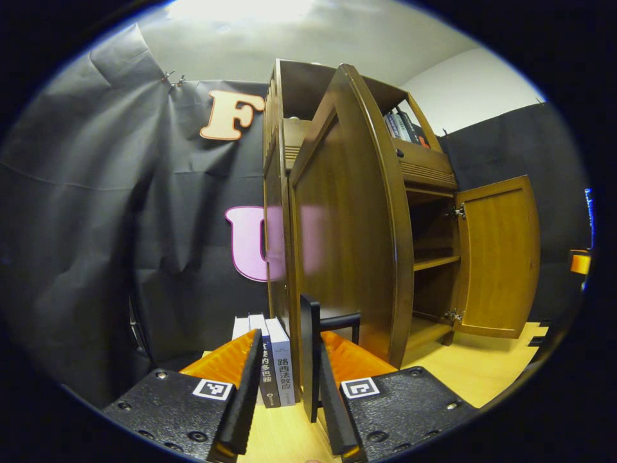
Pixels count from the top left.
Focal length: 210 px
Q: Compute the depth of point <358, 211> in camera coordinates.
A: 7.8 inches
Q: Compute the depth of point <392, 112> in camera coordinates.
A: 28.4 inches
Q: Compute the depth of point <191, 296> in camera coordinates.
A: 22.3 inches
Q: Compute the depth of point <207, 361> in camera coordinates.
A: 3.2 inches
Q: Compute the depth of point <221, 100> in camera coordinates.
A: 25.2 inches
